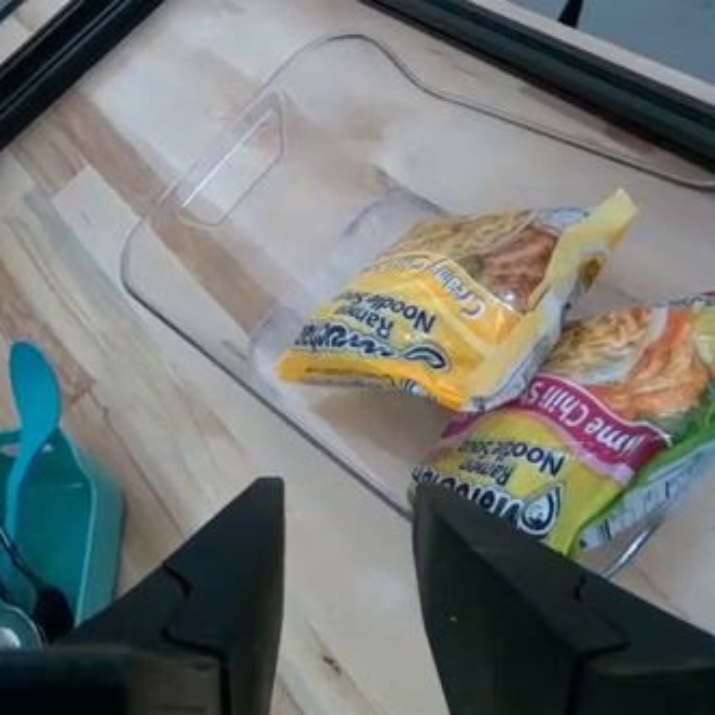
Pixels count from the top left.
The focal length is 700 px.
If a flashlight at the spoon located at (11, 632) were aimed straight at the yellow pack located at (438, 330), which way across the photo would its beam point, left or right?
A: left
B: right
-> B
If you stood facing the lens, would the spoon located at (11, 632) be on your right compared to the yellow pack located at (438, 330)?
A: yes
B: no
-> A
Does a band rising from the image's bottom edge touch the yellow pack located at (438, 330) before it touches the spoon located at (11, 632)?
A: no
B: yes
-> A
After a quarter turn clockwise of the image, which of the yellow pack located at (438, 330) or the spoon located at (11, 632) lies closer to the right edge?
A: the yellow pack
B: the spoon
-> A
